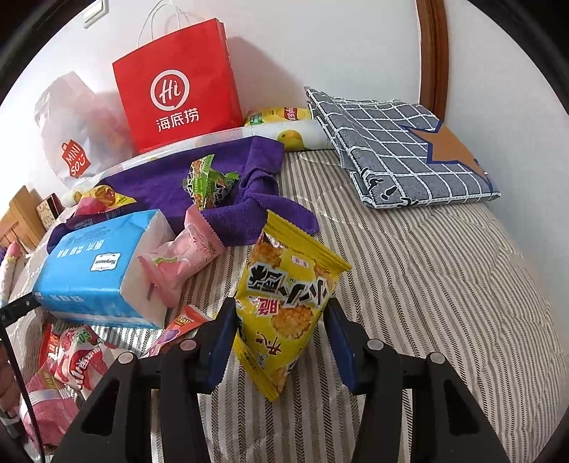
- the folded grey checked cloth at (402, 146) depth from viewpoint: 264 mm
- the yellow rice cracker bag at (285, 303) camera range: 97 mm
- estimated 3D distance, the folded grey checked cloth at (402, 146) to pixel (162, 347): 362 mm
